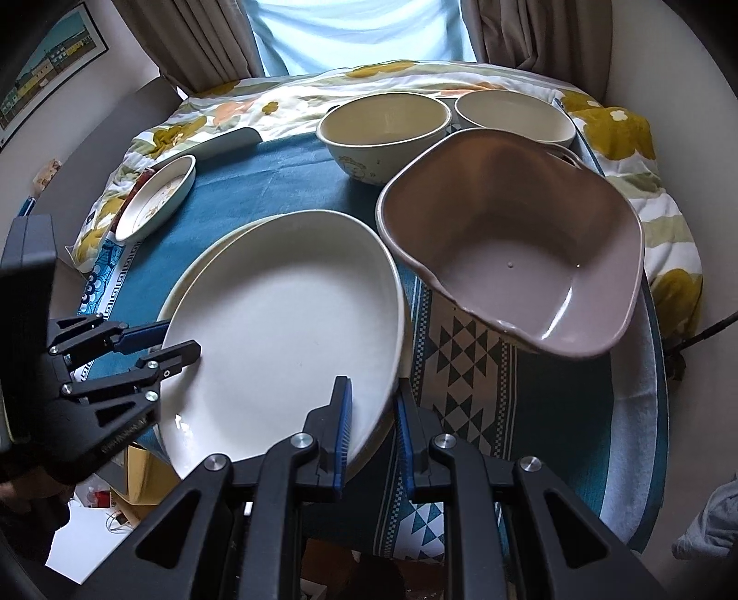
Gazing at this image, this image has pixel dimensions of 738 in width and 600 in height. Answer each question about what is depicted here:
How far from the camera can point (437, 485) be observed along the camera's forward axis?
62 mm

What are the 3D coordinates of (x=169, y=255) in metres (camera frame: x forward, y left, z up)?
(0.271, 0.240, 0.071)

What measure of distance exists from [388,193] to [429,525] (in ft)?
0.600

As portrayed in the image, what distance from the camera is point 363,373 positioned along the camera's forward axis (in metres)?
0.120

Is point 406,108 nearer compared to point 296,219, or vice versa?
point 296,219

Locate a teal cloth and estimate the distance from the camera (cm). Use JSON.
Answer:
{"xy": [276, 180], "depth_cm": 27.8}

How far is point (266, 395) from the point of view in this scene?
0.133 m

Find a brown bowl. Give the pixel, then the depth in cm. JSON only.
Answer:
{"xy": [517, 259], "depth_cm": 17.6}

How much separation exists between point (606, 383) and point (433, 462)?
0.154 m

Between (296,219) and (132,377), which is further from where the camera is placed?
(296,219)

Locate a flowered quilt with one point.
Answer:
(618, 134)

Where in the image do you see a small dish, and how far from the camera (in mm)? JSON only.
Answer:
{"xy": [153, 202], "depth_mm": 351}

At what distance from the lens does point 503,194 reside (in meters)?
0.180

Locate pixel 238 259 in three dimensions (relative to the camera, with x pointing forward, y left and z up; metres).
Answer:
(0.164, 0.084, 0.035)

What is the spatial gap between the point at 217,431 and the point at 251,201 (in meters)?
0.242

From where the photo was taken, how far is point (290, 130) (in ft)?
2.210

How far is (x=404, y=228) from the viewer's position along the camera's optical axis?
0.145 meters

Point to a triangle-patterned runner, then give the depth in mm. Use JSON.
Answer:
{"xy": [466, 360], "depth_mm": 165}

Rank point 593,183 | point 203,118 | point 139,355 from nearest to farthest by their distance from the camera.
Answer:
point 593,183
point 139,355
point 203,118

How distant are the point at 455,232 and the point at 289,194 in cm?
17.3

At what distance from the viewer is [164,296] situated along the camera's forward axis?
0.792 ft

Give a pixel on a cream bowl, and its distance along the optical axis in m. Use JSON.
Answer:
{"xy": [382, 134], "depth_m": 0.247}

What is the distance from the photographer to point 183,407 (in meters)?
0.132
